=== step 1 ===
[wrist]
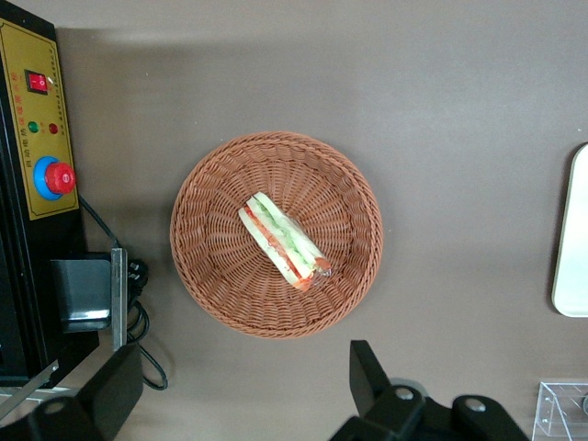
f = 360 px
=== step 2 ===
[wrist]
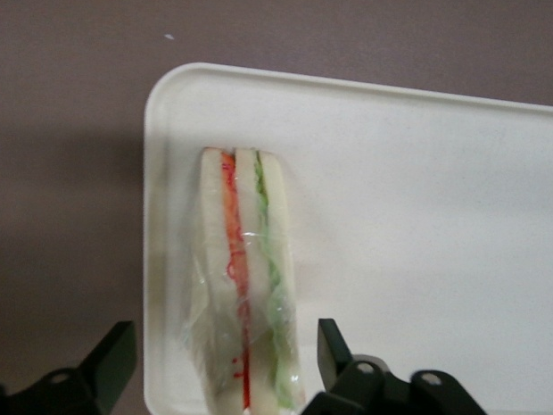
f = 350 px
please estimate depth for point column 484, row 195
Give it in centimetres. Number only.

24.7

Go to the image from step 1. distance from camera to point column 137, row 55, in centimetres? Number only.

49.8

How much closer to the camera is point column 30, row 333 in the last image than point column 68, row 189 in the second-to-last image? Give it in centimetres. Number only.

23.8

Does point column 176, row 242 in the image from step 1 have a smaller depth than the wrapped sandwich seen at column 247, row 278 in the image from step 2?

nope

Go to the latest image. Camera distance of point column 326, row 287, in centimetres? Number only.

25.6

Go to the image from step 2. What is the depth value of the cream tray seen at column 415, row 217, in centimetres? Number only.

24.8

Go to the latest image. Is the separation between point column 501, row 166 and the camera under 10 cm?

nope

